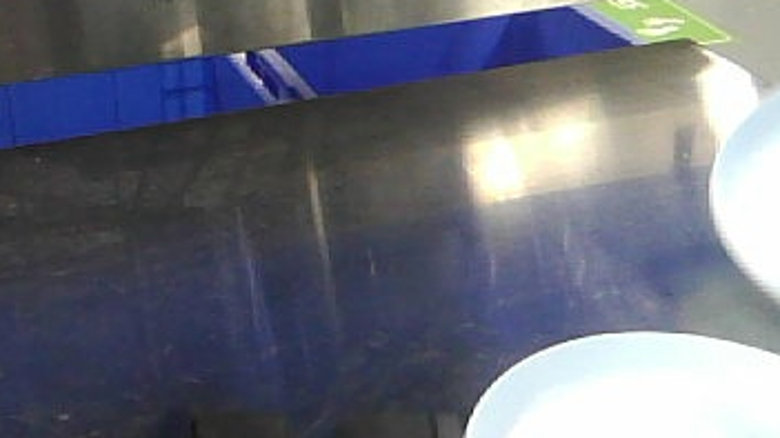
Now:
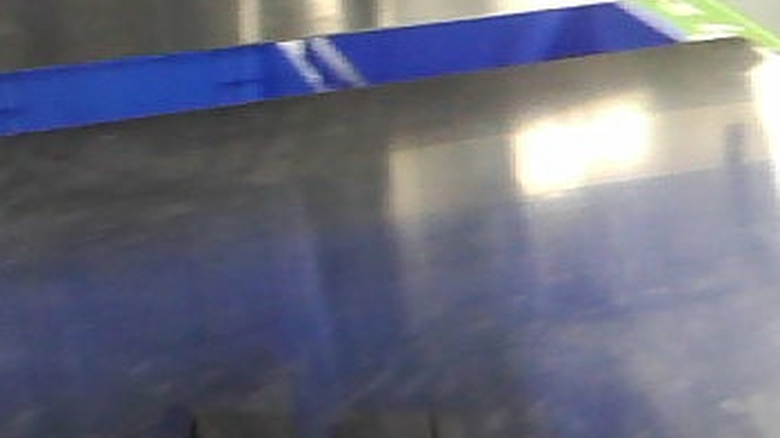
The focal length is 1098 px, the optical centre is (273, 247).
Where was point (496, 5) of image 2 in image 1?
[441, 13]
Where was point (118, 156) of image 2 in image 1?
[48, 180]
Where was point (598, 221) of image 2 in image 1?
[551, 238]
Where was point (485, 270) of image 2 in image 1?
[435, 294]
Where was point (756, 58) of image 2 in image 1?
[703, 61]
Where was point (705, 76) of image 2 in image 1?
[652, 80]
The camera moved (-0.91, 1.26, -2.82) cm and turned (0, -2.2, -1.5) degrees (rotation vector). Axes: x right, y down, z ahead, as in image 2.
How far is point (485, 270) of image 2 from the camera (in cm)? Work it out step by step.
Match in image 1: (435, 294)
Lens distortion: small
With the camera's turn undone = (435, 294) rotated by (0, 2.2, 1.5) degrees = (477, 299)
Disparity in y = 299 - 270 = 29 px
Pixels from centre = 299 - 247 = 52 px
Depth = (focal length × move down - pixels from centre × move ahead) / disparity = (1098 × 1.26 - 52 × (-2.82)) / 29 = (1383.48 - (-146.64)) / 29 = 1530.12 / 29 = 52.8 cm
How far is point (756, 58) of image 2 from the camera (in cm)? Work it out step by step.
Match in image 1: (703, 61)
Lens distortion: small
With the camera's turn undone = (703, 61) rotated by (0, 2.2, 1.5) degrees = (757, 70)
Disparity in y = 70 - 58 = 12 px
Pixels from centre = 70 - 247 = -177 px
Depth = (focal length × move down - pixels from centre × move ahead) / disparity = (1098 × 1.26 - (-177) × (-2.82)) / 12 = (1383.48 - 499.14) / 12 = 884.34 / 12 = 73.7 cm
